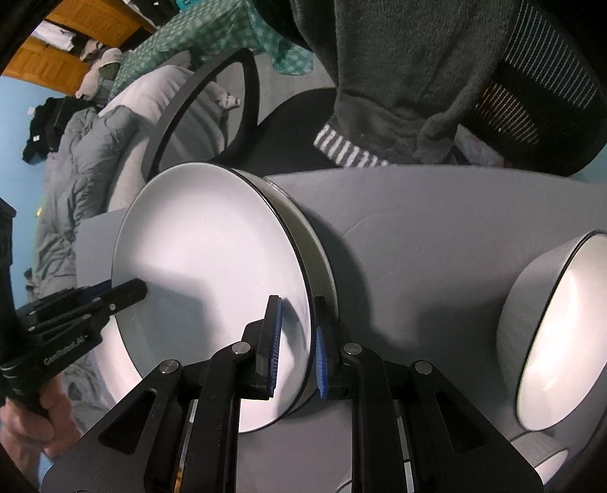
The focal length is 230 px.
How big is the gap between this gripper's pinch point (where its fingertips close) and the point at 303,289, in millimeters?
30

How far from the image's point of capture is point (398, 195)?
0.417 ft

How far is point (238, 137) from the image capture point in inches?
16.52

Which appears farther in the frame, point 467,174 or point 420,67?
point 420,67

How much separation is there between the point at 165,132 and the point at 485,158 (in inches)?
27.78

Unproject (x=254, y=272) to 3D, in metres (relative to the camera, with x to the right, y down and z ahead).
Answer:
(-0.022, 0.015, 0.132)

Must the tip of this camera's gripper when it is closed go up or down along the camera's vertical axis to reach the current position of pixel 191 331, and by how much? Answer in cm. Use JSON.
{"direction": "down", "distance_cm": 2.6}

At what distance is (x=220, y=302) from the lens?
146mm

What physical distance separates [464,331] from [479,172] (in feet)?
0.325

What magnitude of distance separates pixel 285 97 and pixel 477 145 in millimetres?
796

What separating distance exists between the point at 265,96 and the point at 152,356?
3.605 feet

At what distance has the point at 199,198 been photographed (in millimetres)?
136

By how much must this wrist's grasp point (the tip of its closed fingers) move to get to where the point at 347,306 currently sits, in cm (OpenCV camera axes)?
(3.1, 0.0, 0.7)

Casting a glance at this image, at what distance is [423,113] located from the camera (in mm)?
247

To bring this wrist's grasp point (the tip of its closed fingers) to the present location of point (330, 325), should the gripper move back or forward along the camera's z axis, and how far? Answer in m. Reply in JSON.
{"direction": "back", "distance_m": 0.038}

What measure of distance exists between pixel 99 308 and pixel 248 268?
0.340 ft

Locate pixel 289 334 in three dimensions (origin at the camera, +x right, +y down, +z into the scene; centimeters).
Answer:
(-0.3, 4.5, 11.6)

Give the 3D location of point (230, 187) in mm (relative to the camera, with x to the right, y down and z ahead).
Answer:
(-34, -32, 120)

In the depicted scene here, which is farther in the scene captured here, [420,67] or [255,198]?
[420,67]

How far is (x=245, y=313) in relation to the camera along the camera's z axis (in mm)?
138

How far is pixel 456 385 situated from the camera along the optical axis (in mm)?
107

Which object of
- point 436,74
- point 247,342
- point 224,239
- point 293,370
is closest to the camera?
point 247,342

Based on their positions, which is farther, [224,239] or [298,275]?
[224,239]

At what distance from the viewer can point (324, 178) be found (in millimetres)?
143

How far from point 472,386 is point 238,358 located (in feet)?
0.509

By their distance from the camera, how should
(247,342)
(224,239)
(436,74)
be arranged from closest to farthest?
(247,342), (224,239), (436,74)

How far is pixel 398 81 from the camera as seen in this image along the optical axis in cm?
22.3
